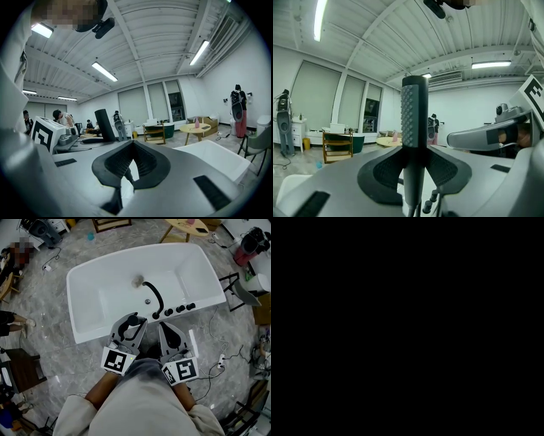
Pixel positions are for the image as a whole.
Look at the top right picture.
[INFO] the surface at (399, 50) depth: 67.4 in
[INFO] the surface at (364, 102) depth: 105.8 in
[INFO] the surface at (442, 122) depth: 117.4 in
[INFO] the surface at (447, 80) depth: 96.7 in
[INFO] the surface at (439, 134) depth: 117.6 in
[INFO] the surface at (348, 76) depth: 89.0 in
